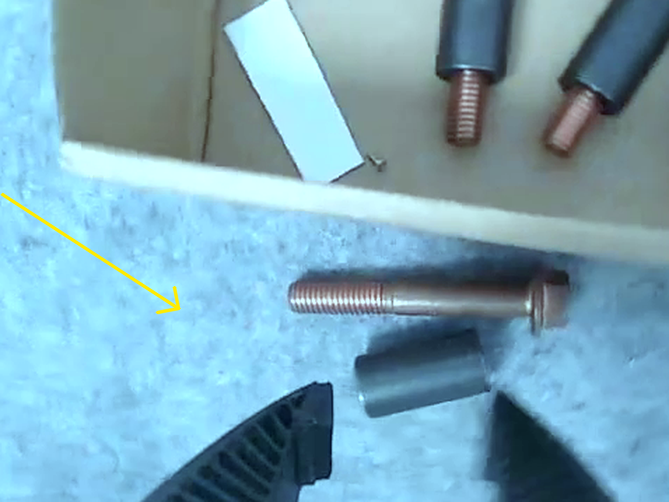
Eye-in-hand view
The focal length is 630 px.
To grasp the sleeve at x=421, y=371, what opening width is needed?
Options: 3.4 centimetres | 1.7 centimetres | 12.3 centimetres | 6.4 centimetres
1.7 centimetres
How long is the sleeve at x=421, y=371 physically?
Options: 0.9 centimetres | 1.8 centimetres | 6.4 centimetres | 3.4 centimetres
3.4 centimetres
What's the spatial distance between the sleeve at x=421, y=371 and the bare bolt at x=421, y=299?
1.9 centimetres
